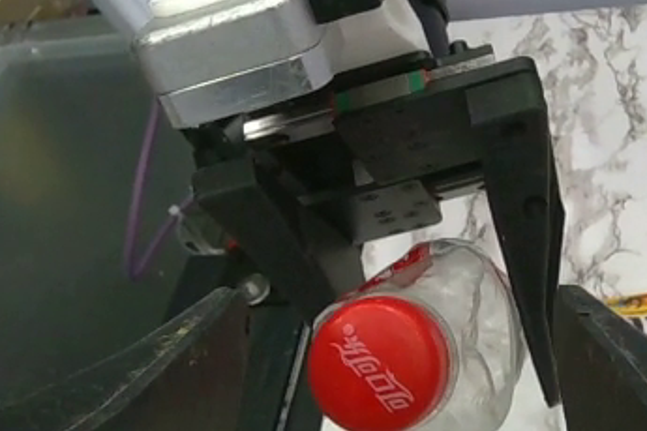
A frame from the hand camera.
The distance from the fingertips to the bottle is 14 mm.
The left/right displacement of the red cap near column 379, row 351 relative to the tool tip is 4 mm to the left.
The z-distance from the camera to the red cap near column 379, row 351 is 155 mm.
